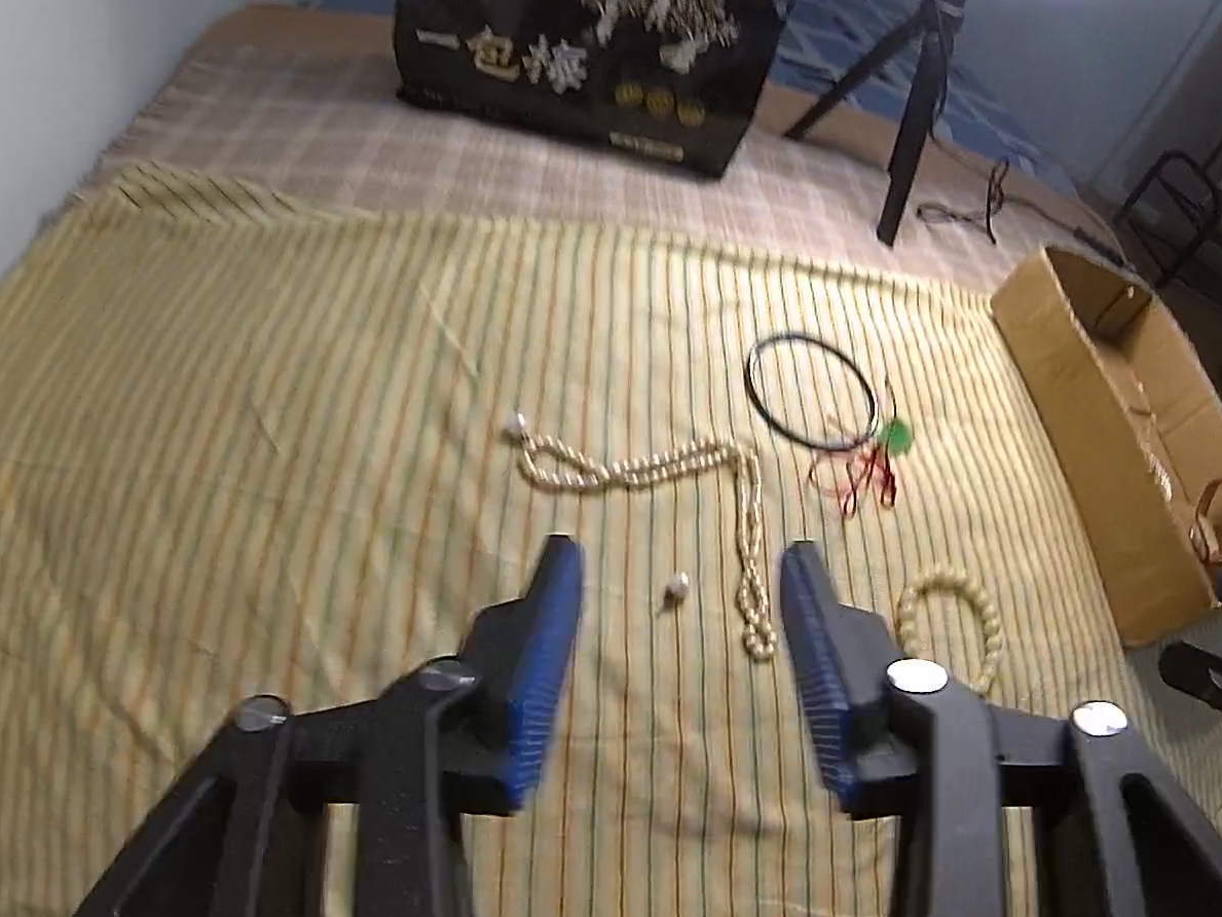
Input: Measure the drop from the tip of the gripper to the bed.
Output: 8.9 cm
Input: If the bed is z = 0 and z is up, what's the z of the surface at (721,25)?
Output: 9.4 cm
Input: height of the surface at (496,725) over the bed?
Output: 13.3 cm
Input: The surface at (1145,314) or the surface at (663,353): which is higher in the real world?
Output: the surface at (1145,314)
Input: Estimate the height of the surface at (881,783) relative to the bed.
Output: 14.5 cm
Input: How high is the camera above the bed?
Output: 20.8 cm
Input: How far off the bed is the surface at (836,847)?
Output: 0.0 cm
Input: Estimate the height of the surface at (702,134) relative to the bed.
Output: 2.7 cm
